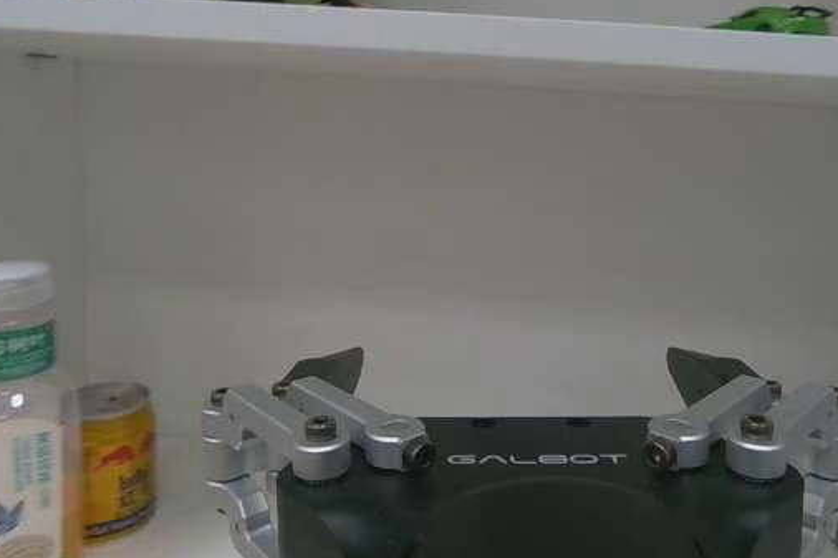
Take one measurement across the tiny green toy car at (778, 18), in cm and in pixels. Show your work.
True size: about 4.9 cm
Opposite edges: (735, 16), (831, 21)
Size in pixels = sqrt((831 - 735)^2 + (21 - 16)^2) = 96 px
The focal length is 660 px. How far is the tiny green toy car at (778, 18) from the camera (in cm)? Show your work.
Distance from the camera = focal length * true size / size in pixels = 660 * 4.9 / 96 = 33.7 cm
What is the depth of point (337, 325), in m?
0.565
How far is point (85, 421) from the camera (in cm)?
42.3
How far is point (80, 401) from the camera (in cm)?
44.8
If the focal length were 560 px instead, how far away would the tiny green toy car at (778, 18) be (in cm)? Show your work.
Distance from the camera = focal length * true size / size in pixels = 560 * 4.9 / 96 = 28.6 cm
